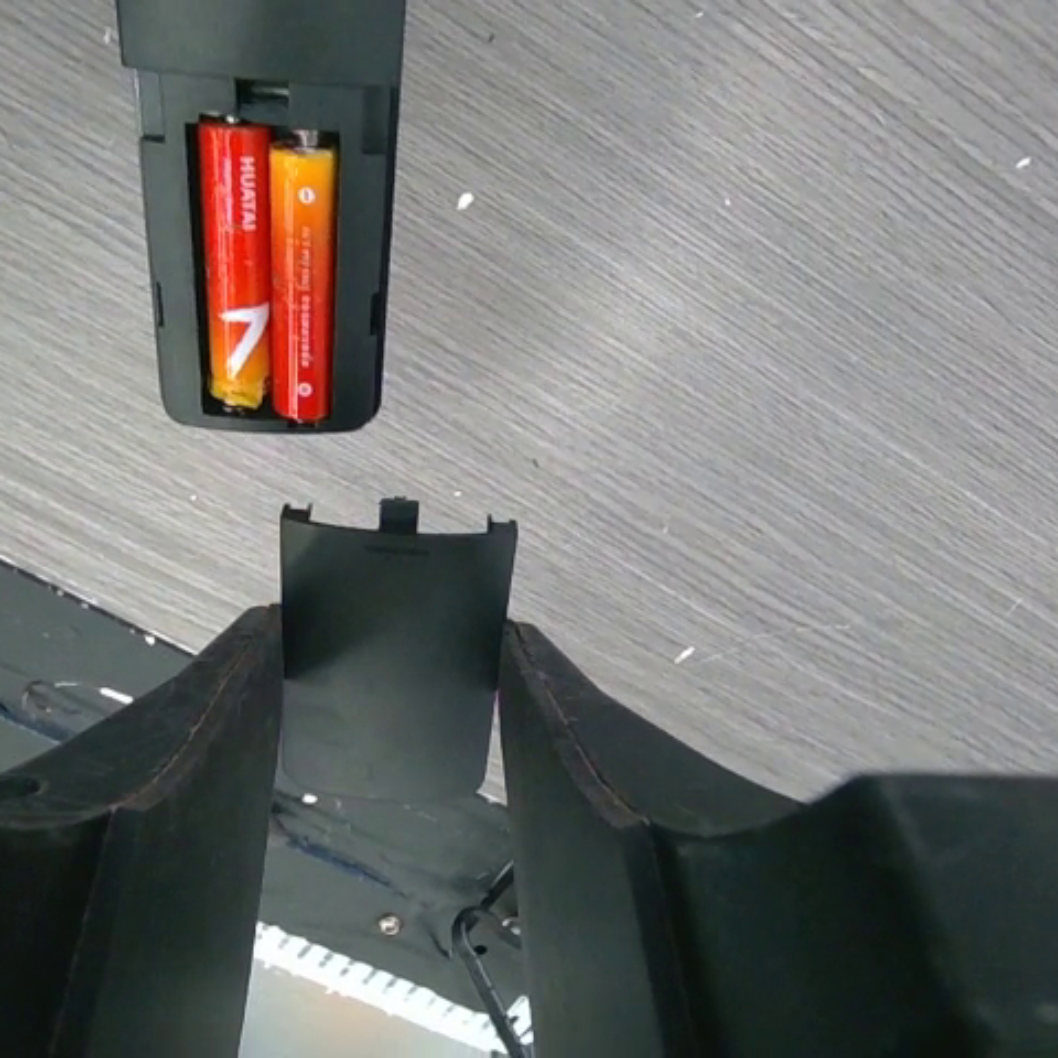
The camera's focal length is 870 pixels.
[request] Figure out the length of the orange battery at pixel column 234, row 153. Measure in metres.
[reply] around 0.043 metres
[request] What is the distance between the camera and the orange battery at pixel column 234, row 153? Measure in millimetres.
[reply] around 120 millimetres
